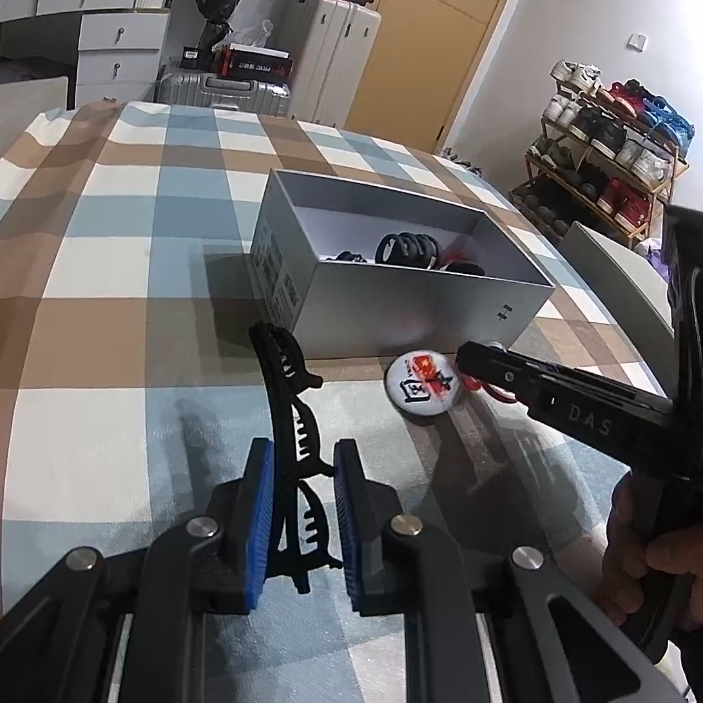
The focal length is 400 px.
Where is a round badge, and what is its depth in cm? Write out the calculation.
Location: (423, 383)
Edges: (405, 353), (439, 413)
Apparent size = sqrt((439 - 405)**2 + (413 - 353)**2) = 69 px
Actual size ~ 3.8 cm
Depth = focal length * actual size / apparent size = 400 * 3.8 / 69 = 22.0 cm
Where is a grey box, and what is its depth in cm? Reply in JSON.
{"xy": [340, 308], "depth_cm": 18.6}
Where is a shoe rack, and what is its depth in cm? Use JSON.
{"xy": [587, 151], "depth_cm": 114.4}
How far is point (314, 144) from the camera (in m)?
0.466
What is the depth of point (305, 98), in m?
1.368
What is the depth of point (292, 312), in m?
0.187
